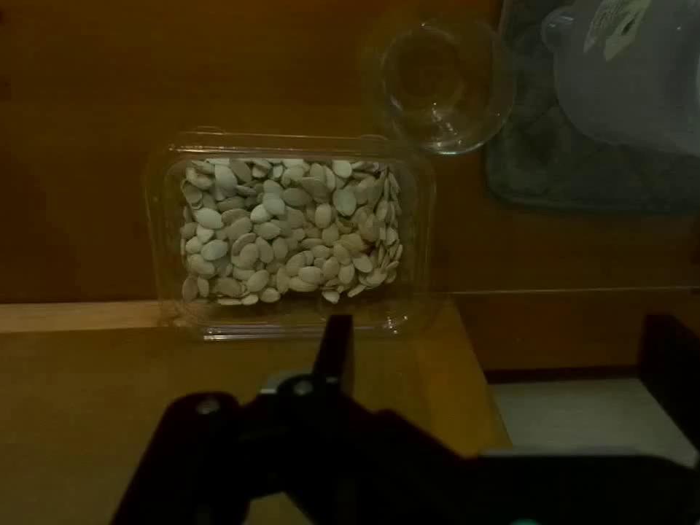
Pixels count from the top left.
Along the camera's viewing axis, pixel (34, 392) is 36 cm out.
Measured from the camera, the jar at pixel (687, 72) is 26 cm away.
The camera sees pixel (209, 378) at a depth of 37 cm.
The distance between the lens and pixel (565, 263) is 44 cm.
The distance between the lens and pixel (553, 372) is 49 cm.
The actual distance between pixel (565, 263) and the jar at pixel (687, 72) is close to 21 cm.
